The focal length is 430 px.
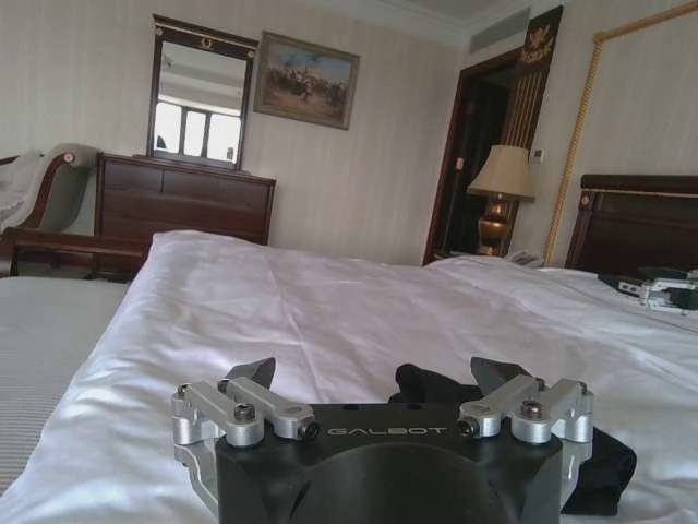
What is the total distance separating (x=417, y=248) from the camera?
4.165 meters

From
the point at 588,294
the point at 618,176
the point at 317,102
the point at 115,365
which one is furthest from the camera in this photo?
the point at 317,102

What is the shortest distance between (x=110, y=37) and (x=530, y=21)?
117.76 inches

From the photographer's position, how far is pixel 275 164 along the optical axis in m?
3.600

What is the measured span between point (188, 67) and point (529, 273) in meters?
2.889

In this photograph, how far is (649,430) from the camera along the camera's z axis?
2.234 ft

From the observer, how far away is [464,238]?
13.389 feet

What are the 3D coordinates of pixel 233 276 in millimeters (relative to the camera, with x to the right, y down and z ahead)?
(-309, 23, 1134)

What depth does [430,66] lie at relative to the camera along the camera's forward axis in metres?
3.810

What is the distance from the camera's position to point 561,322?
1243mm

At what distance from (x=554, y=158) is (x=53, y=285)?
270.9 centimetres

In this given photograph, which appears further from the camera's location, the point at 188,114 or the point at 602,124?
the point at 188,114

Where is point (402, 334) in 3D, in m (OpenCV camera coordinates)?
(0.108, 0.140, 0.902)

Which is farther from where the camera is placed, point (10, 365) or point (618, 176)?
point (618, 176)

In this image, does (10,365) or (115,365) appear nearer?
(115,365)

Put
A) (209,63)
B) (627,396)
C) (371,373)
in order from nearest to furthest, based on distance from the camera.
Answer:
(371,373)
(627,396)
(209,63)

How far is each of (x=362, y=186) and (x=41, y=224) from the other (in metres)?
2.407

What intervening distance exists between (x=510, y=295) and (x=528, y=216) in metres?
1.585

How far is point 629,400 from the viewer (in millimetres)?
779

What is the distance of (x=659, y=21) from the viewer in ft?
7.030

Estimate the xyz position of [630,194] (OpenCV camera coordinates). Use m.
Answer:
(1.399, -0.365, 2.134)

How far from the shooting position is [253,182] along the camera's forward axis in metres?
3.110

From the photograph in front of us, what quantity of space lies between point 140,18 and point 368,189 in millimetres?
2167
